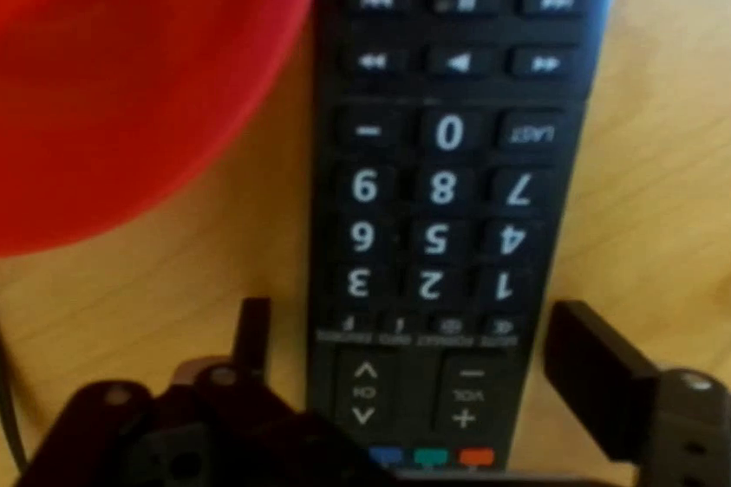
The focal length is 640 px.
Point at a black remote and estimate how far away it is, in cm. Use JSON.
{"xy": [460, 30], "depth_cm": 11.5}
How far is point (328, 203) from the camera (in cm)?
13.1
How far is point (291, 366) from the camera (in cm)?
18.2
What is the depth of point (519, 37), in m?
0.115
